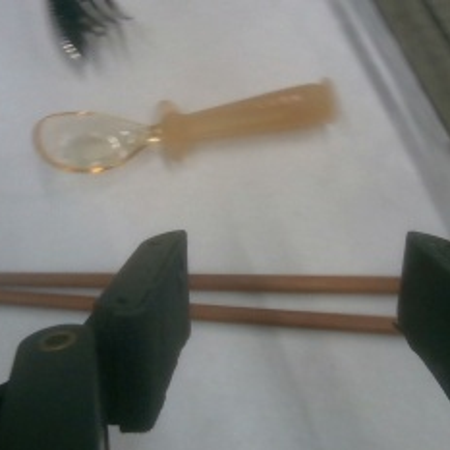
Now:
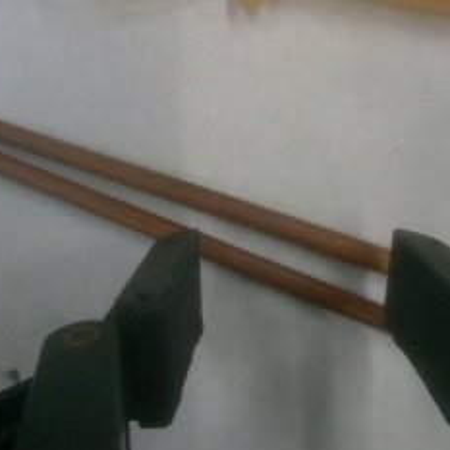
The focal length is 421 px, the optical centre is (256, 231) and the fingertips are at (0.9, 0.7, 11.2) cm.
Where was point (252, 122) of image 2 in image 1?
[199, 225]
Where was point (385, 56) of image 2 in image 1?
[269, 162]
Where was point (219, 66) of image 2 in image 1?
[169, 199]
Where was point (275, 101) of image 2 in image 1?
[210, 208]
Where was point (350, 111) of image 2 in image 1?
[258, 200]
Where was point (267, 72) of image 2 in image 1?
[200, 193]
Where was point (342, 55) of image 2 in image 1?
[243, 169]
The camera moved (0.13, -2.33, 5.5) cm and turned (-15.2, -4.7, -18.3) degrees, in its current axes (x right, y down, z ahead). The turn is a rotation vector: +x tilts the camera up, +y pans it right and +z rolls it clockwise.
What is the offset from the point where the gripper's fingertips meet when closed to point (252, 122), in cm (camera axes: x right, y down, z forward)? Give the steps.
Same point in image 1: (199, 225)
Lens distortion: small
Corrected for the turn = (199, 225) rotated by (15.2, 4.7, 18.3) degrees = (255, 99)
Parallax in y = 99 − 122 = -23 px
Pixels from centre = 99 − 231 = -132 px
Depth = (focal length × move down − pixels from centre × move ahead) ÷ parallax = (421 × (-2.33) − (-132) × 5.5) ÷ (-23) = (-980.93 − (-726)) ÷ (-23) = -254.93 ÷ (-23) = 11.1 cm
Right of the camera = (x − centre x) × depth ÷ focal length = (252 − 256) × 11.1 ÷ 421 = -0.1 cm
Down from the camera = (y − centre y) × depth ÷ focal length = (122 − 231) × 11.1 ÷ 421 = -2.9 cm
Offset = (right, down, depth) − fingertips = (-0.1, -2.9, 11.1) − (0.9, 0.7, 11.2) = (-1.0, -3.6, -0.1) cm
Between the fingers? no
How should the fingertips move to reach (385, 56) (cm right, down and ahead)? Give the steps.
Same point in image 1: (269, 162)
Lens distortion: small
Corrected for the turn = (269, 162) rotated by (15.2, 4.7, 18.3) degrees = (348, 54)
Parallax in x = 348 − 385 = -37 px
Pixels from centre = 348 − 256 = 92 px
Depth = (focal length × move right − pixels from centre × move ahead) ÷ parallax = (421 × 0.13 − 92 × 5.5) ÷ (-37) = (54.73 − 506) ÷ (-37) = -451.27 ÷ (-37) = 12.2 cm
Right of the camera = (x − centre x) × depth ÷ focal length = (385 − 256) × 12.2 ÷ 421 = 3.7 cm
Down from the camera = (y − centre y) × depth ÷ focal length = (56 − 231) × 12.2 ÷ 421 = -5.1 cm
Offset = (right, down, depth) − fingertips = (3.7, -5.1, 12.2) − (0.9, 0.7, 11.2) = (2.8, -5.8, 1.0) cm
Between the fingers? no
